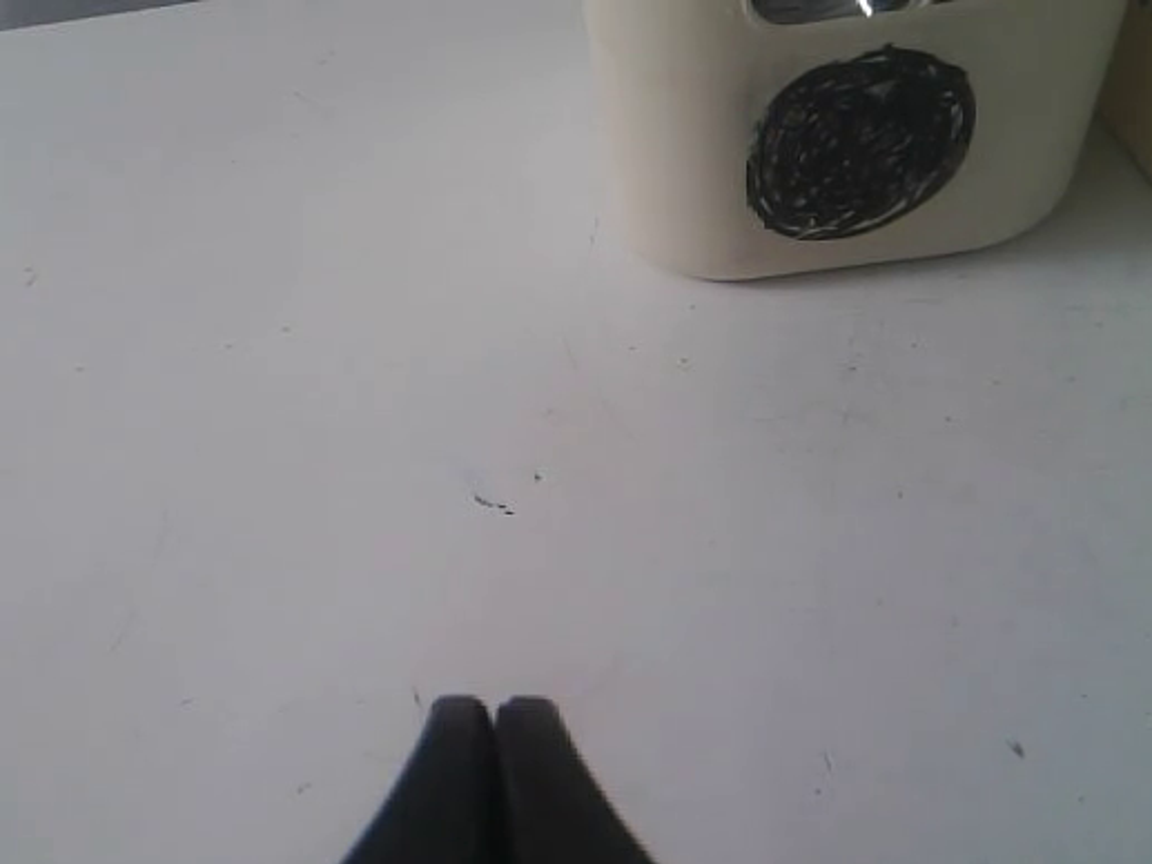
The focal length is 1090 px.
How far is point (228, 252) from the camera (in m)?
0.453
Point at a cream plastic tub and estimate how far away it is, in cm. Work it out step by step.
Location: (919, 132)
Opposite edges: (609, 139), (1081, 139)
Size in pixels = 1081 - 609 = 472 px
True size ≈ 14.6 cm
Depth = focal length * true size / size in pixels = 1090 * 14.6 / 472 = 33.7 cm
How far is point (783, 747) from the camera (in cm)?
25.4
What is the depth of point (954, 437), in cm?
31.8
